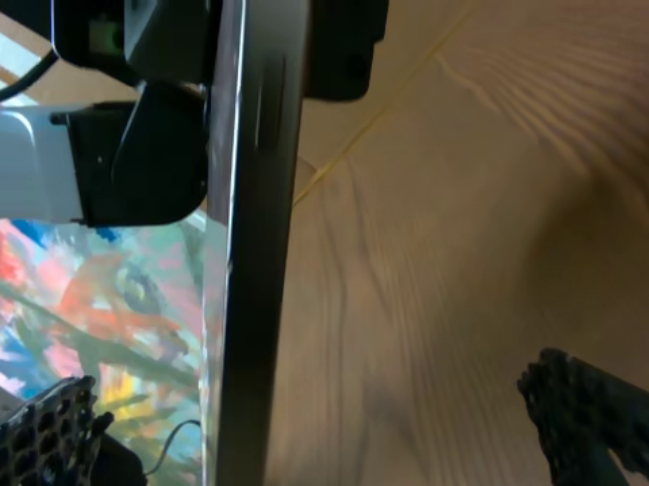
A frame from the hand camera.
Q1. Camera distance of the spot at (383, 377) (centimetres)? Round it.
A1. Roughly 35 centimetres from the viewpoint.

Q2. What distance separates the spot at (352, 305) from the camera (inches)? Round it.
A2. 18 inches or so.

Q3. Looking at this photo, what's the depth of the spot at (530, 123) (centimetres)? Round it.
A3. About 38 centimetres.

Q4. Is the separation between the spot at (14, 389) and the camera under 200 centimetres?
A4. yep

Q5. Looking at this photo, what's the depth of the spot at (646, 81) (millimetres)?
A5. That's 307 millimetres.

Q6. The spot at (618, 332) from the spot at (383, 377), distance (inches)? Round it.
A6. Around 7 inches.

